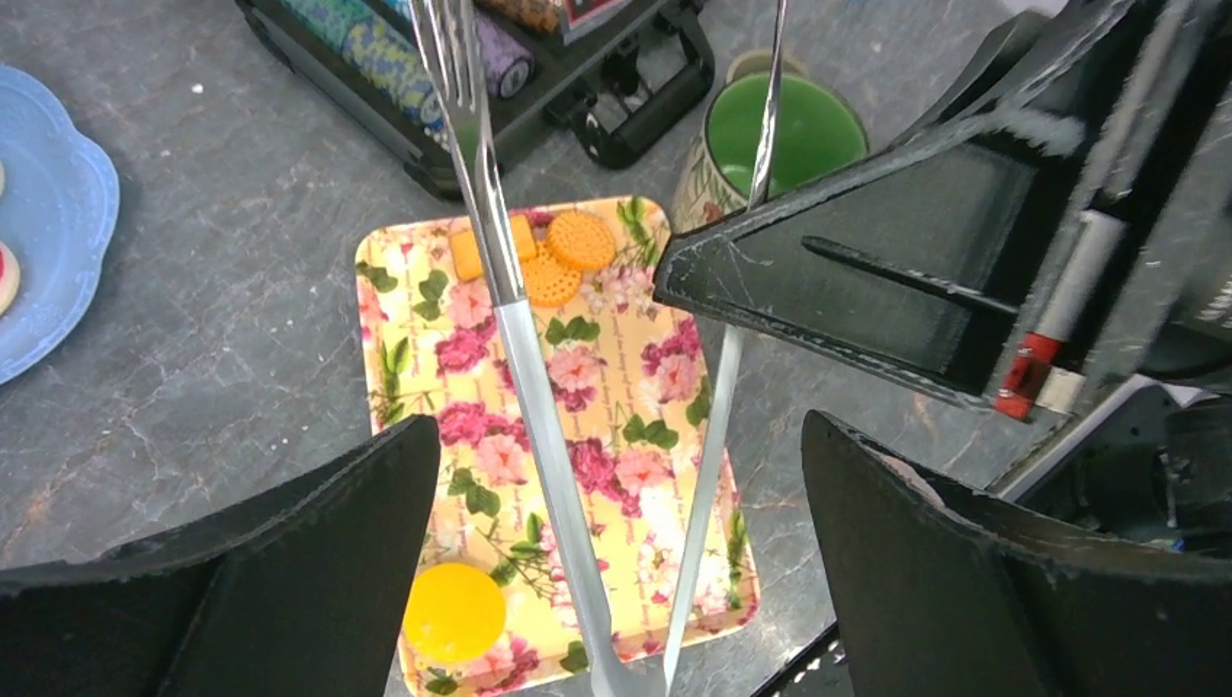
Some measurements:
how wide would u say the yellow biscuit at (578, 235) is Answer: 1.9 in
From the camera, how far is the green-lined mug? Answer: 15.4 in
